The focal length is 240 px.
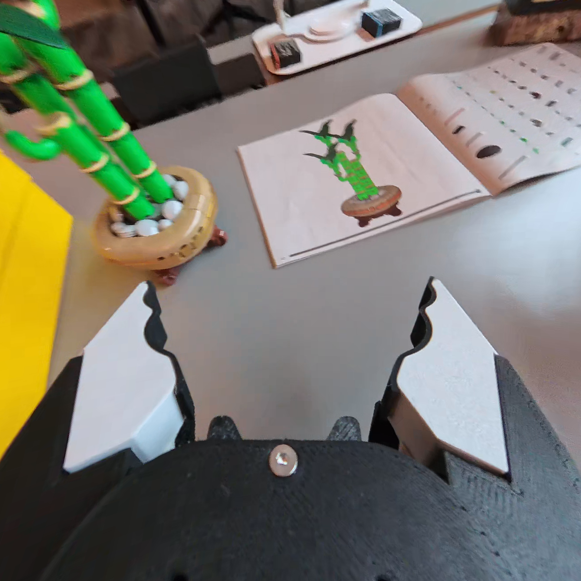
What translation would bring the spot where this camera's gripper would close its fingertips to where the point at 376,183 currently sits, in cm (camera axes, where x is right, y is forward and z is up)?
(8.4, 8.2, 8.9)

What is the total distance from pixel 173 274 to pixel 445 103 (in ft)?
1.063

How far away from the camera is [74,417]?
6.2 cm

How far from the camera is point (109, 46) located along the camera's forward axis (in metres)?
2.456

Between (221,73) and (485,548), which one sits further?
(221,73)

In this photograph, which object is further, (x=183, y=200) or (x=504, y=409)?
(x=183, y=200)

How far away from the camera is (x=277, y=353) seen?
181 mm

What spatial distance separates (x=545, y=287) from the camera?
0.563ft

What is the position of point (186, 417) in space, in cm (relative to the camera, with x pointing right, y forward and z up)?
(-3.2, 7.5, -3.9)

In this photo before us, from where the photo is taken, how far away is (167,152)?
0.312 metres

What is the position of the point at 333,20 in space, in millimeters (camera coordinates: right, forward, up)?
(65, 374, 414)

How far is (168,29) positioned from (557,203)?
3600 millimetres

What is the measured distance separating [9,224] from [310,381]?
0.279 meters

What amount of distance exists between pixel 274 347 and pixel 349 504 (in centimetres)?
14.1

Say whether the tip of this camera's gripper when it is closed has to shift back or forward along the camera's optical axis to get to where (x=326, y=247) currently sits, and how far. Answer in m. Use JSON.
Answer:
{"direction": "forward", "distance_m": 0.061}

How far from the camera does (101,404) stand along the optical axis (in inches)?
2.55

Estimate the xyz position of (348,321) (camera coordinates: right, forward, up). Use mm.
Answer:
(44, 184, -23)

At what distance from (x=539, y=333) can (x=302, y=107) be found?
0.333m

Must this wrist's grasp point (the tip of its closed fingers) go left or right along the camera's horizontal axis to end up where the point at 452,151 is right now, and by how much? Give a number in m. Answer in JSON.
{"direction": "right", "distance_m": 0.158}

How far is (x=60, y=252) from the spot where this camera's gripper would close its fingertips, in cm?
25.6

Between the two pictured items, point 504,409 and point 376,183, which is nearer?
point 504,409

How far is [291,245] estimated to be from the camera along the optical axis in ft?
0.722

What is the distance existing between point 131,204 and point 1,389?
15.3 centimetres

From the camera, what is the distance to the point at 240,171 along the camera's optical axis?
10.80 inches

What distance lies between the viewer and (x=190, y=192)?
0.192 meters

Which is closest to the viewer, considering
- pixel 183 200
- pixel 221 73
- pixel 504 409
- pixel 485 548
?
pixel 485 548

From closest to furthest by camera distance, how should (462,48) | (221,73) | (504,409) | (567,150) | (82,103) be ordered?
(504,409) → (82,103) → (567,150) → (462,48) → (221,73)
